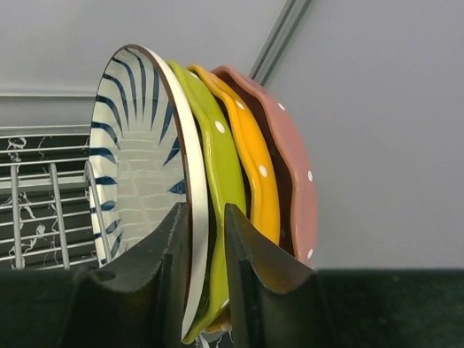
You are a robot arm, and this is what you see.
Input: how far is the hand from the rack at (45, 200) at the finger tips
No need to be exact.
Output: 44 centimetres.
